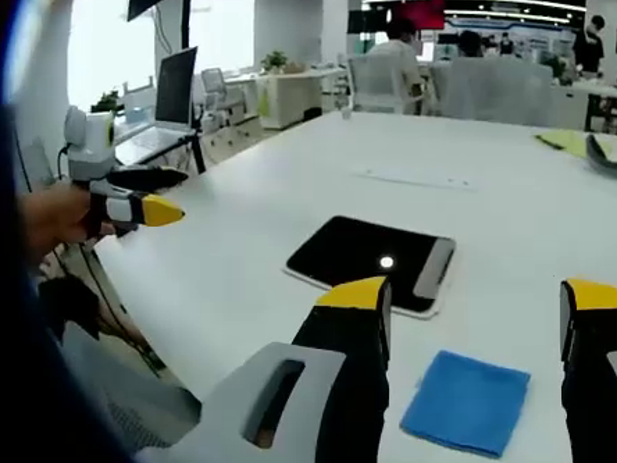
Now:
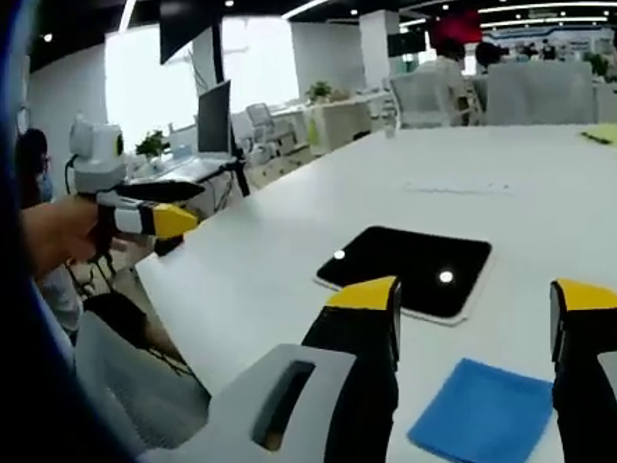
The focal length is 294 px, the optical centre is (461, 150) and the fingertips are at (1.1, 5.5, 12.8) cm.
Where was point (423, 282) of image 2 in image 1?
[394, 276]
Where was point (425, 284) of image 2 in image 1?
[397, 278]
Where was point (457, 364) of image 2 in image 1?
[436, 356]
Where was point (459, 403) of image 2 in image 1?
[444, 393]
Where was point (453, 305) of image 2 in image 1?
[425, 299]
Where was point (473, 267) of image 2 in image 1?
[440, 263]
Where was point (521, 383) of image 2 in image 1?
[497, 372]
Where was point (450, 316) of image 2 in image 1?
[424, 310]
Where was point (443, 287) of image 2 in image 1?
[413, 281]
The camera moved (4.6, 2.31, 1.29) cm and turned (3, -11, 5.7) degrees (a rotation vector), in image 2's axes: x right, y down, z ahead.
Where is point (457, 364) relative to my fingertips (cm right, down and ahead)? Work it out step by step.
In image 1: (436, 356)
Lens distortion: large, but it mostly cancels out here
With the camera's turn undone = (436, 356) rotated by (-3, 11, -5.7) degrees = (515, 381)
Shift in x = 515 − 457 = 58 px
Pixels from centre = 515 − 461 = 54 px
Depth = (focal length × move right − pixels from centre × move ahead) / shift = (294 × 4.6 − 54 × 1.29) / 58 = (1352.4 − 69.66) / 58 = 1282.74 / 58 = 22.1 cm
Right of the camera ≈ -0.3 cm
Down from the camera ≈ 20.1 cm
From the fingertips = (right, down, depth) − fingertips = (-0.3, 20.1, 22.1) − (1.1, 5.5, 12.8) = (-1.4, 14.6, 9.3) cm
Between the fingers? no
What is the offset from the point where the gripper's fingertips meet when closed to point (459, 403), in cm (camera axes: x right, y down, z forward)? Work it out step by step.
In image 1: (444, 393)
Lens distortion: large, but it mostly cancels out here
With the camera's turn undone = (444, 393) rotated by (-3, 11, -5.7) degrees = (528, 422)
Shift in x = 528 − 459 = 69 px
Pixels from centre = 528 − 461 = 67 px
Depth = (focal length × move right − pixels from centre × move ahead) / shift = (294 × 4.6 − 67 × 1.29) / 69 = (1352.4 − 86.43) / 69 = 1265.97 / 69 = 18.3 cm
Right of the camera ≈ -0.1 cm
Down from the camera ≈ 21.8 cm
From the fingertips = (right, down, depth) − fingertips = (-0.1, 21.8, 18.3) − (1.1, 5.5, 12.8) = (-1.2, 16.3, 5.5) cm
Between the fingers? no
